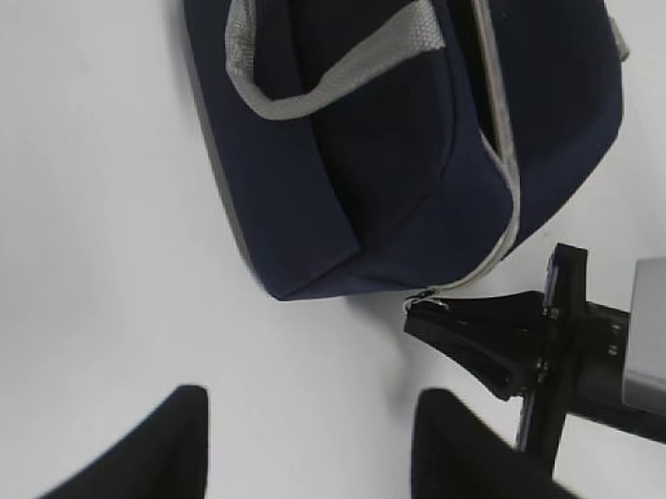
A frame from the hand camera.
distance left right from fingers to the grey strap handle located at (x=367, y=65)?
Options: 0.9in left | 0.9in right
0.9in right
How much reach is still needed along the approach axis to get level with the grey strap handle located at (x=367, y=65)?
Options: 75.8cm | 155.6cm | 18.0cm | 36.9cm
18.0cm
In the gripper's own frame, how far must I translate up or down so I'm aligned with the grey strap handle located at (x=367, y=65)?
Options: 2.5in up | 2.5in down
2.5in up
